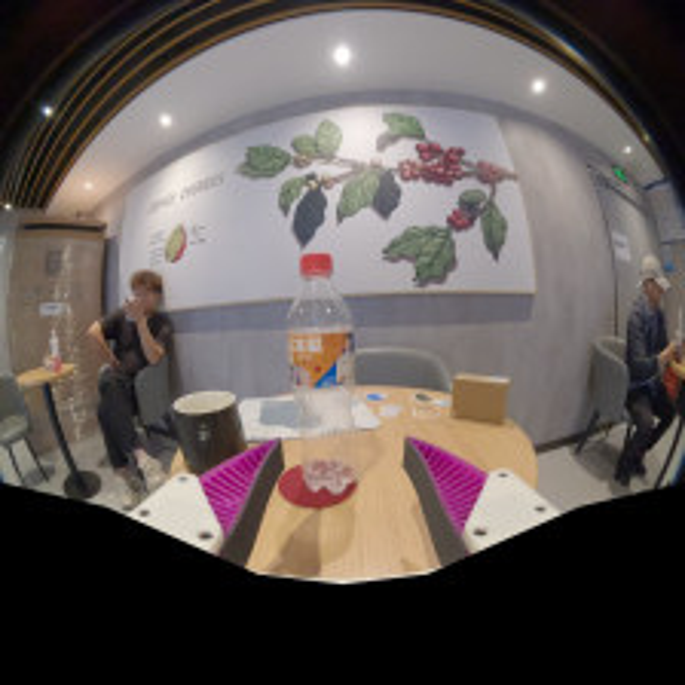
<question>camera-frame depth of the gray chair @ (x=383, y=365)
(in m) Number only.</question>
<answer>1.229</answer>
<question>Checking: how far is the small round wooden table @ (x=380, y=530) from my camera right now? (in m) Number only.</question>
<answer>0.201</answer>
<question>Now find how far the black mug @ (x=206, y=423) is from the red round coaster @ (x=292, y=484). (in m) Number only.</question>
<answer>0.124</answer>
